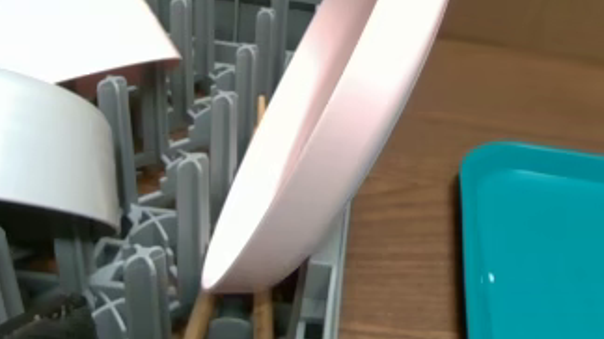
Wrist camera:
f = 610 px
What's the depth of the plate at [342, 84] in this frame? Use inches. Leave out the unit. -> 6.0
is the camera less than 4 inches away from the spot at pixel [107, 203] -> no
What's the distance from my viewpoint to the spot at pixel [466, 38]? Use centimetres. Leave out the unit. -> 59.4
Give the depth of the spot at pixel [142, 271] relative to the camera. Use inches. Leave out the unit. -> 8.0
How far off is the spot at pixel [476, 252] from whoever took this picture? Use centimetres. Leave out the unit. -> 33.4
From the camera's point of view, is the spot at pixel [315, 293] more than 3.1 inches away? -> yes
